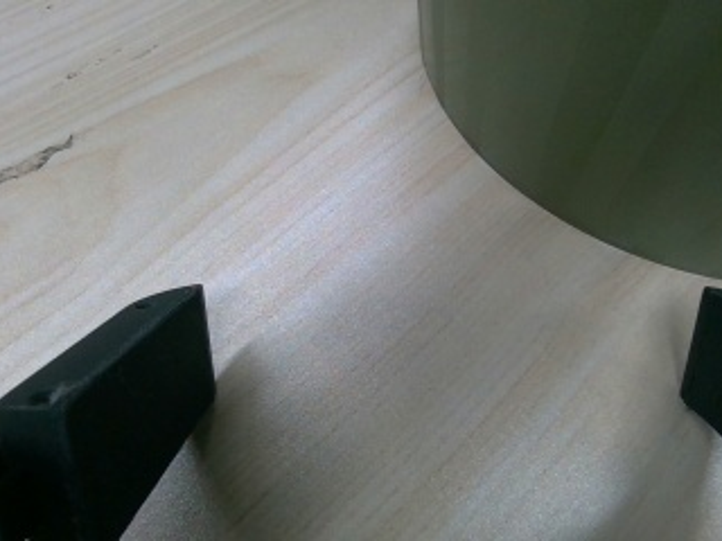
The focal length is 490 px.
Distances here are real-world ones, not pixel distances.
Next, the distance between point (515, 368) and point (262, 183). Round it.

3 in

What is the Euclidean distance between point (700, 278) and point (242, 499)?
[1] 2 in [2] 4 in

[2]

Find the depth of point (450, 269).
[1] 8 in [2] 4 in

[2]

